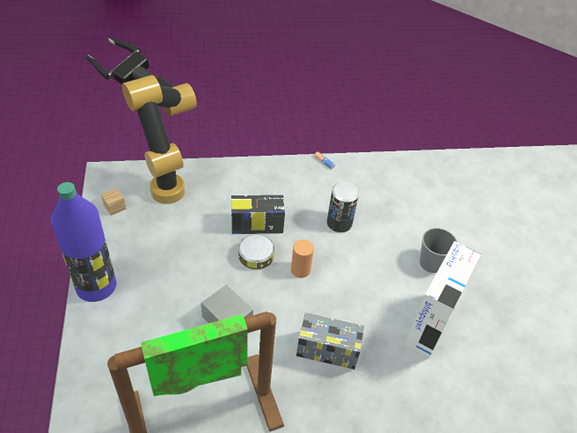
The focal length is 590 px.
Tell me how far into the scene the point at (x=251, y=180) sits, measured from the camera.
5.2ft
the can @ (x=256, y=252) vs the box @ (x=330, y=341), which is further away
the can
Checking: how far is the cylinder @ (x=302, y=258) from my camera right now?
4.3ft
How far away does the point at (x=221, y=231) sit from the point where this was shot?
4.8ft
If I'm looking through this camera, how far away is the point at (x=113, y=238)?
4.7ft
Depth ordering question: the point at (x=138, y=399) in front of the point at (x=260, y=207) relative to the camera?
yep
